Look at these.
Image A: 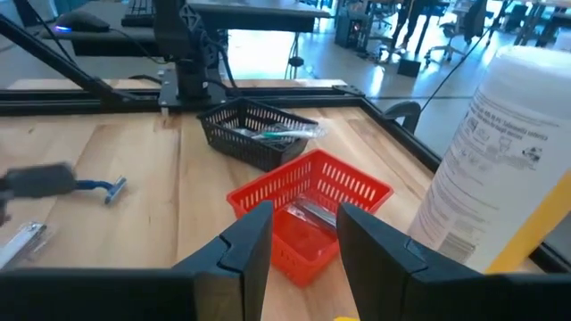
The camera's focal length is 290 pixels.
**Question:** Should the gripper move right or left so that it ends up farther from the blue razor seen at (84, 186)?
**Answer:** right

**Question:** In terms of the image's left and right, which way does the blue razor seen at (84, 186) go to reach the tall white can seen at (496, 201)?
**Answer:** right

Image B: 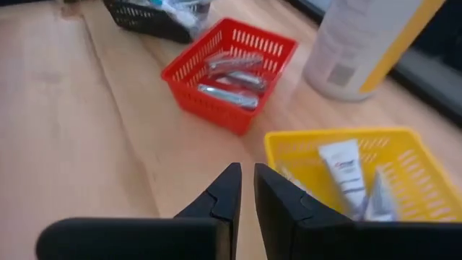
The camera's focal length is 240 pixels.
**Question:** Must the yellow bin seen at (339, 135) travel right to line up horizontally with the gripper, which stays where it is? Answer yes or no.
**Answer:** no

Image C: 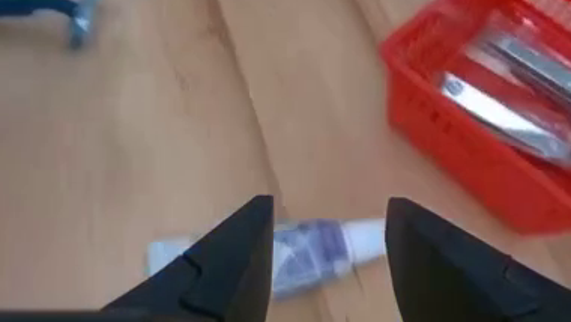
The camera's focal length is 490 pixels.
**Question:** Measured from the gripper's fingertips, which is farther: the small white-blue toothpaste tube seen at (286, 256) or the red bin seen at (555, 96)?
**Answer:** the red bin

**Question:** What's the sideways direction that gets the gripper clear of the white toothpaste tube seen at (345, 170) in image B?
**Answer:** left

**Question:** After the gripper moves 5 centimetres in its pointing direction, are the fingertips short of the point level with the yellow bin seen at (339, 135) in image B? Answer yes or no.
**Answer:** yes

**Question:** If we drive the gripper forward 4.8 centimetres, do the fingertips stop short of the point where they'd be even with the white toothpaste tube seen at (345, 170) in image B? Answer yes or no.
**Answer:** yes

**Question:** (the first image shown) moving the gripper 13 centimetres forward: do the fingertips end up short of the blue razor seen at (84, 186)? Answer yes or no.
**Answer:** yes

